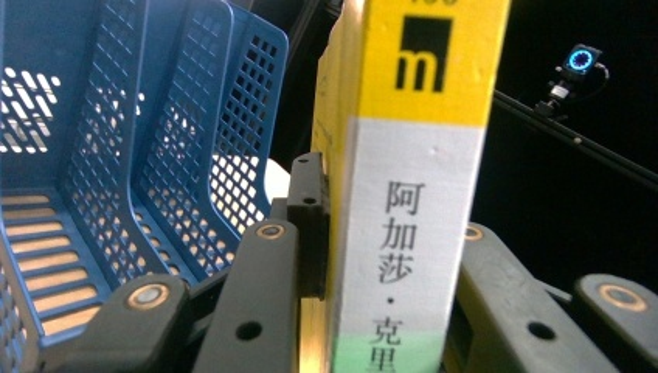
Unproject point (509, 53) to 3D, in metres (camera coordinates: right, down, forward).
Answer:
(0.634, -0.466, 1.172)

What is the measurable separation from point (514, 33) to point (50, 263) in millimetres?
1381

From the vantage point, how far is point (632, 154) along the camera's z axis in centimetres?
100.1

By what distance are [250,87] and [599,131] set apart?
113.0 centimetres

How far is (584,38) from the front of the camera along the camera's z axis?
41.54 inches

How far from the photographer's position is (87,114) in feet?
1.092

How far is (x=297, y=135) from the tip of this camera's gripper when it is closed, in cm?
159.3

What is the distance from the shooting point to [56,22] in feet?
0.991

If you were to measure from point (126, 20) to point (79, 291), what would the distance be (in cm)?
24.3

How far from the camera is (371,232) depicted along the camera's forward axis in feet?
0.179

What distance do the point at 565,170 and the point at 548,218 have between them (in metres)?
0.167

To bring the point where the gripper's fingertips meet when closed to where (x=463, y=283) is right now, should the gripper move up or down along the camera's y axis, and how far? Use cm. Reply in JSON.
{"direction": "down", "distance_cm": 2.3}

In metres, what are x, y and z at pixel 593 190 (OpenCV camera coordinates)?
(0.828, 0.011, 1.045)

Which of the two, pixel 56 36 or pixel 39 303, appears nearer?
pixel 39 303

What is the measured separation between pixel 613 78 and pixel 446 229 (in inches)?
52.55

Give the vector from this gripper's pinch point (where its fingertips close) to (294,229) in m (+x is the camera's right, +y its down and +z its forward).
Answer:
(-0.013, 0.015, -0.029)

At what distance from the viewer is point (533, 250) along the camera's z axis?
115.1 centimetres

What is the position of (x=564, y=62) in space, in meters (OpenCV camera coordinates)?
(0.758, -0.399, 1.076)

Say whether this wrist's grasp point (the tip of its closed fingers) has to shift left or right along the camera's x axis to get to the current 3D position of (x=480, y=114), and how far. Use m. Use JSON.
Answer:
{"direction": "right", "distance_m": 0.017}

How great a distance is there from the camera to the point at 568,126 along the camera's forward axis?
3.583 ft

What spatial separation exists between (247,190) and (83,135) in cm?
18.6

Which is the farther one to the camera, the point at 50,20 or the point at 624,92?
the point at 624,92

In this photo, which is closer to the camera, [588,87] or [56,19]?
[56,19]

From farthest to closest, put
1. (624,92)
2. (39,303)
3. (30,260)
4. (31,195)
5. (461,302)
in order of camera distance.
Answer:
(624,92) > (31,195) > (30,260) > (39,303) > (461,302)

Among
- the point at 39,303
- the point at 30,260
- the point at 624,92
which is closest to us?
the point at 39,303

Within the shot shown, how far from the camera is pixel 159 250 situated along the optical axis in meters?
0.387

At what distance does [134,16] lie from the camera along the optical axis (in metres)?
0.277
